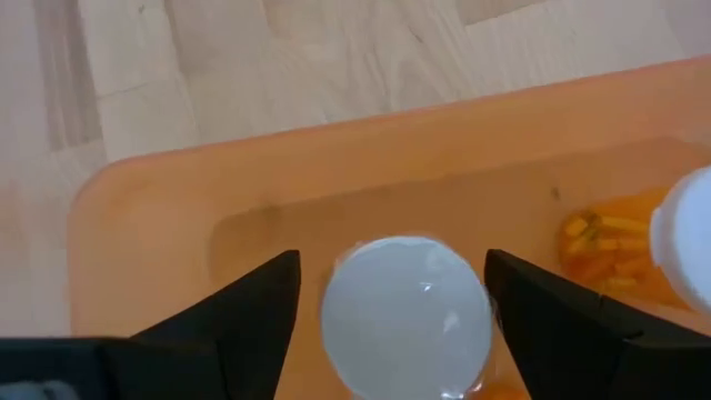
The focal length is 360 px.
the orange bin at 168,189 relative offset (hand frame): left 101 mm, up 1 mm and forward 65 mm
